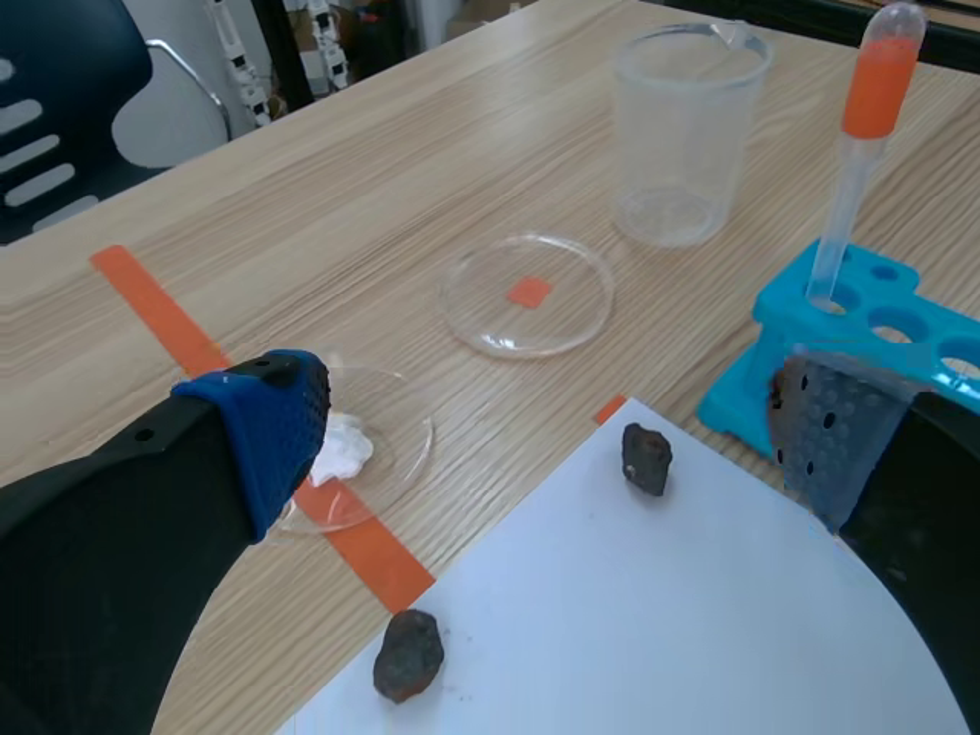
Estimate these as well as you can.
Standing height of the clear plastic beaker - 9.4 centimetres.
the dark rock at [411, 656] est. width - 2.0 centimetres.
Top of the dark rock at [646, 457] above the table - 2.1 centimetres.
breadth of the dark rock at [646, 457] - 1.8 centimetres.
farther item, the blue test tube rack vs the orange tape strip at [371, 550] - The orange tape strip.
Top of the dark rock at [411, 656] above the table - 2.1 centimetres.
